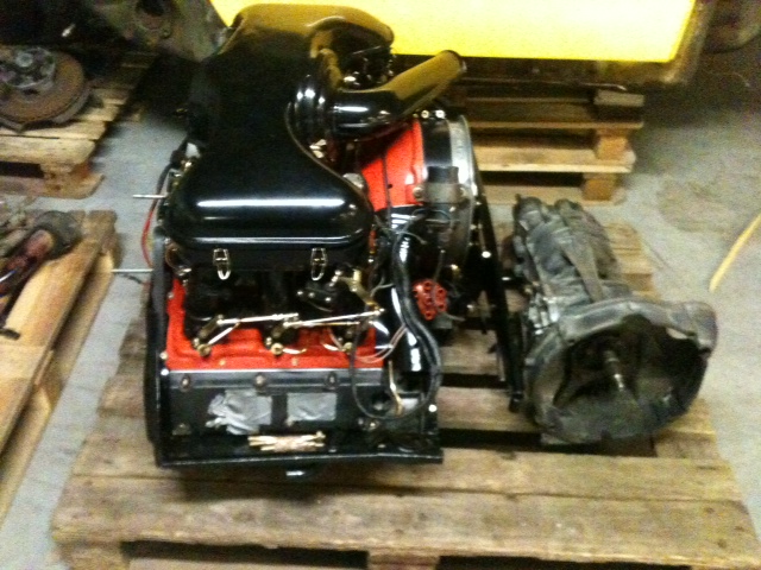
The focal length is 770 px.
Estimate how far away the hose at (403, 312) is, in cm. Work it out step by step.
Edge pixels: (379, 218), (394, 427)
Actual span: about 35.5 cm
Span in pixels = sqrt((394 - 379)^2 + (427 - 218)^2) = 210 px
Distance from the camera = focal length * actual span / span in pixels = 770 * 35.5 / 210 = 130.2 cm
